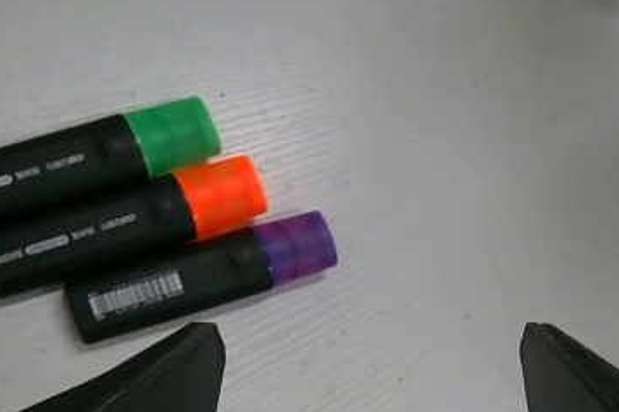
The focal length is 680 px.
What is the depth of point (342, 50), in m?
0.328
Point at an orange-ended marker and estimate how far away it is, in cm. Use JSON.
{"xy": [123, 224], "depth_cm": 24.6}
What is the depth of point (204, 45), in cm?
29.2
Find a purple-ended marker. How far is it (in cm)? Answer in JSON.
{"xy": [202, 276], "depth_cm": 25.6}
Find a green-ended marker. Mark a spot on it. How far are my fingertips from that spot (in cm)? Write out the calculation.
Where the fingertips would meet: pixel (369, 336), depth ~ 14.9 cm
Green-ended marker: pixel (66, 162), depth ~ 24.0 cm
Forward = object depth - fingertip depth = 24.0 - 14.9 = 9.1 cm
Right of the fingertips ~ -11.2 cm
Down from the fingertips ~ -5.2 cm
Straight-line distance = sqrt(forward**2 + right**2 + down**2) = sqrt(9.1**2 + (-11.2)**2 + (-5.2)**2) = 15.3 cm
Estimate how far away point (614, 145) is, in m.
0.417
